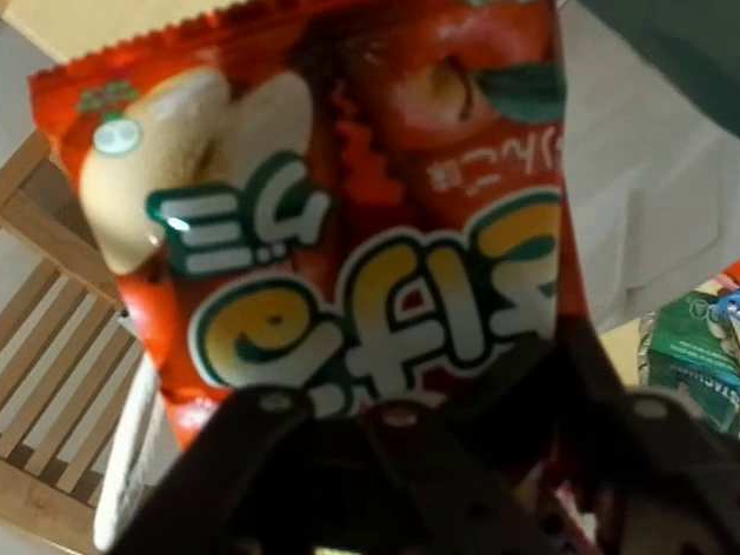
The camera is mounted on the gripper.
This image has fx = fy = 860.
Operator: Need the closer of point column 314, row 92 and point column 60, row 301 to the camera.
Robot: point column 314, row 92
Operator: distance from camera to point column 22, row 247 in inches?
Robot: 48.4
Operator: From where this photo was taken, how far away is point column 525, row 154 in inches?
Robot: 5.7
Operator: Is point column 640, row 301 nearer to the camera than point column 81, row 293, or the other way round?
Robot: point column 640, row 301
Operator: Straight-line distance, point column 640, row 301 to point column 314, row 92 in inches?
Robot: 5.6
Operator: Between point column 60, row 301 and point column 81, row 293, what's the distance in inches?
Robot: 1.3
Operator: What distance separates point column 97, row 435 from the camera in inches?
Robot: 46.5
